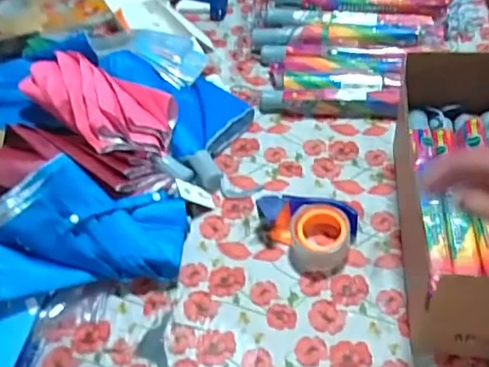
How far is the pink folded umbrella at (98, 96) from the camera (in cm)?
88.7
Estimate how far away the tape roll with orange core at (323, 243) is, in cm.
75.4
